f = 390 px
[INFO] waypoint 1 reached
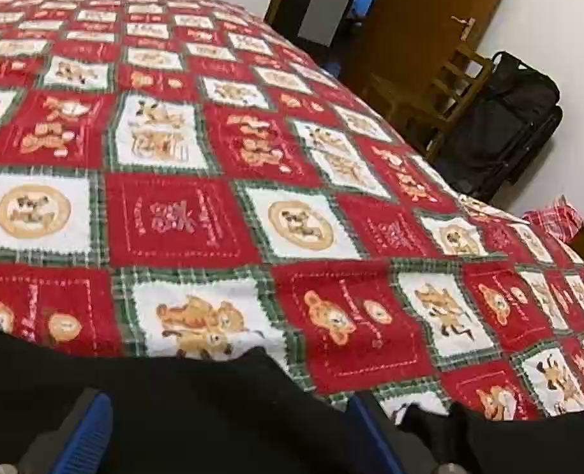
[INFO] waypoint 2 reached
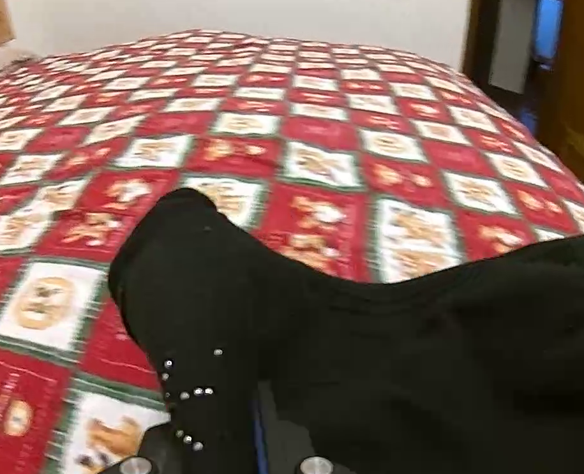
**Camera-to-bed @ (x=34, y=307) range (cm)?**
23.7 centimeters

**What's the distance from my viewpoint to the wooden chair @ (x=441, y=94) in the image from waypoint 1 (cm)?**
198.2 centimeters

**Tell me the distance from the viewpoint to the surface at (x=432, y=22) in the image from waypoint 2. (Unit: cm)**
190.3 centimeters

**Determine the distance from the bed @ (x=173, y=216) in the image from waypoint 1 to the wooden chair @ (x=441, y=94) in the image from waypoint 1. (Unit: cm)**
211.8 centimeters

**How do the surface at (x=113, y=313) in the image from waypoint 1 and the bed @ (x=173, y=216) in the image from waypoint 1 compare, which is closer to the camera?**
the surface at (x=113, y=313) in the image from waypoint 1

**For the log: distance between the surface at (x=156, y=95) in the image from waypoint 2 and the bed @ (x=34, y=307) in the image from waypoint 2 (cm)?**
51.6 centimeters

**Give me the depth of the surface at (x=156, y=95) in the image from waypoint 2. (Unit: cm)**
64.7 centimeters

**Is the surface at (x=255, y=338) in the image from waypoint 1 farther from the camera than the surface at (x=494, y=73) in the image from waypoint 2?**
no

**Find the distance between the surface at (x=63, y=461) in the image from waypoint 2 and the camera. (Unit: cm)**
15.4 centimeters

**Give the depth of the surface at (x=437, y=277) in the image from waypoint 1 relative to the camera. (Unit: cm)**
31.8 centimeters

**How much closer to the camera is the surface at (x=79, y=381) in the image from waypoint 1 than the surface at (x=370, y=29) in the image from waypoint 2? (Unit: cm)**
179.3 centimeters

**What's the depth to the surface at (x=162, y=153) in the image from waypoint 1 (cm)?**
30.7 centimeters

